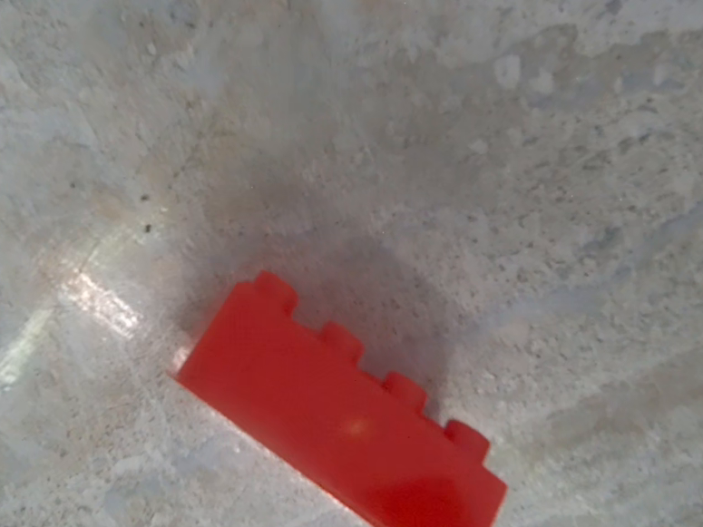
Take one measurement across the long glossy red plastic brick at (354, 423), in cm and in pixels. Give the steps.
True size ≈ 6.3 cm
Opposite edges: (214, 319), (491, 525)
Size in the image = sqrt((491 - 214)^2 + (525 - 319)^2) = 345 px
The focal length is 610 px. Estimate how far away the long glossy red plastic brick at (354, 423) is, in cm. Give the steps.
Depth = focal length * true size / size in the image = 610 * 6.3 / 345 = 11.1 cm
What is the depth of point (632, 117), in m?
0.126
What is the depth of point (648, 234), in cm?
13.1
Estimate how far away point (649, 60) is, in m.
0.123
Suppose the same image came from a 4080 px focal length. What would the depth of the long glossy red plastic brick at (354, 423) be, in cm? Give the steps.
Depth = focal length * true size / size in the image = 4080 * 6.3 / 345 = 74.5 cm
